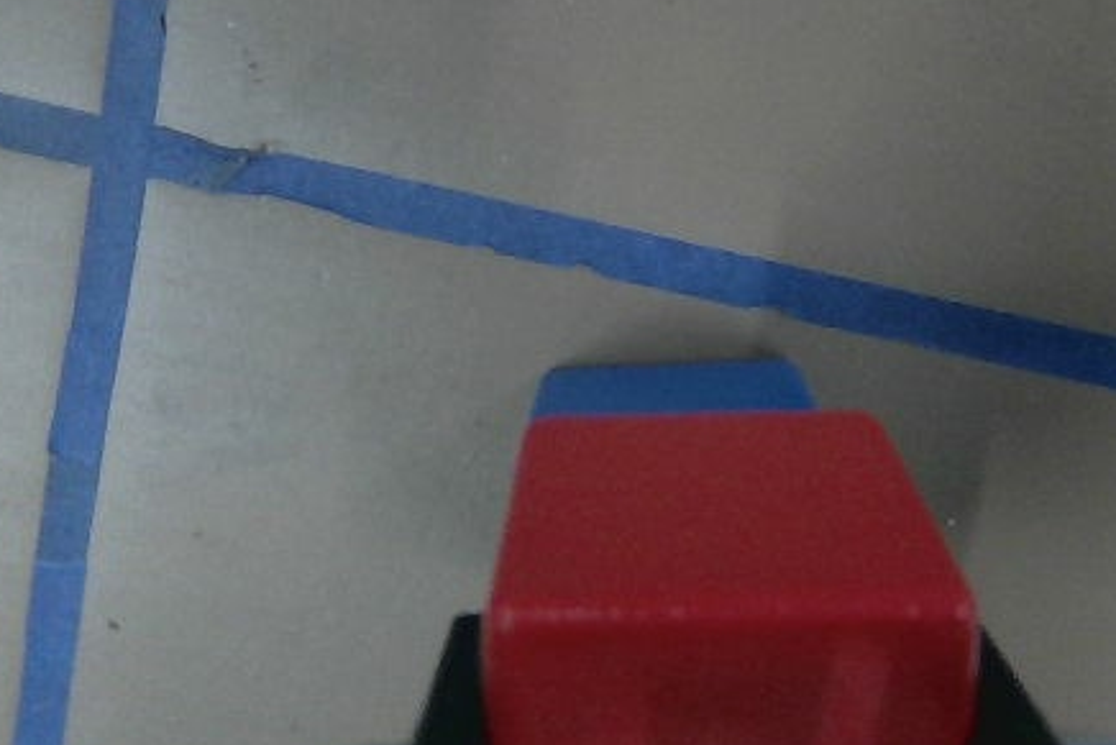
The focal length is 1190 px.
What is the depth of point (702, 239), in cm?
21.8
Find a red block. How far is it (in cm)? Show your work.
Position in the image: (733, 648)
Edge pixels: (485, 636), (976, 636)
Size in pixels = 976 − 485 = 491 px
Physical size ≈ 5.4 cm
Depth = focal length × physical size ÷ size in pixels = 1190 × 5.4 ÷ 491 = 13.1 cm
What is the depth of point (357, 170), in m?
0.217
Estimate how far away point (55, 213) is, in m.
0.219
